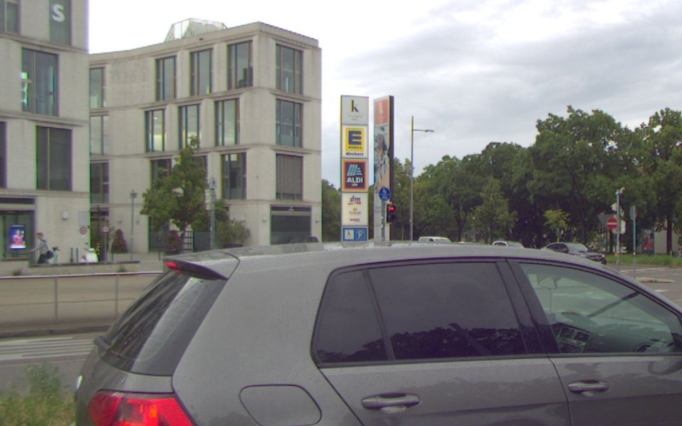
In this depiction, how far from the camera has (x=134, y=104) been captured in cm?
5823

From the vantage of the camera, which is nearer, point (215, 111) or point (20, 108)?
point (20, 108)

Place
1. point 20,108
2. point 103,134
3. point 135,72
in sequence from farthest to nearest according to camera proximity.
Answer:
point 103,134 > point 135,72 > point 20,108

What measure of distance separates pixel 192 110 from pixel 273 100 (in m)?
7.39

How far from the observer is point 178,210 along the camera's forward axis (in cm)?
2242

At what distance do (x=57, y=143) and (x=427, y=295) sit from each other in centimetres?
4001

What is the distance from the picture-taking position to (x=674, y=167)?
182 ft

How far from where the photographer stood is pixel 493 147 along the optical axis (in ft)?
230

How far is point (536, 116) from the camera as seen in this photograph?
207ft

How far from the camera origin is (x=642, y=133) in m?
70.4

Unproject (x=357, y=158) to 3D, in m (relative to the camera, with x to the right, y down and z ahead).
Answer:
(1.13, -3.10, 39.78)

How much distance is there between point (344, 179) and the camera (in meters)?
39.7

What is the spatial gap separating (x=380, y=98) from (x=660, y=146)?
138ft

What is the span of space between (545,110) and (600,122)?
18.9 ft

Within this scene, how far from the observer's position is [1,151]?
38.0 m

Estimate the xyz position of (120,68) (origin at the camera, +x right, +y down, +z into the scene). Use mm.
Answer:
(-18154, -11649, 59271)

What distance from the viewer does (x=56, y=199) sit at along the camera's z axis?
39581 mm

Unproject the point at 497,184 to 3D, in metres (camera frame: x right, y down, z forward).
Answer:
(16.16, -2.78, 66.61)

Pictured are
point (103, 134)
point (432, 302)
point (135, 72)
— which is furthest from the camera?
point (103, 134)

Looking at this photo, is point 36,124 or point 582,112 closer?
point 36,124

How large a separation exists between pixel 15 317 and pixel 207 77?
41.4m

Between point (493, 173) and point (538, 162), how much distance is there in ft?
17.2

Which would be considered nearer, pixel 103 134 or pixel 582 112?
pixel 582 112
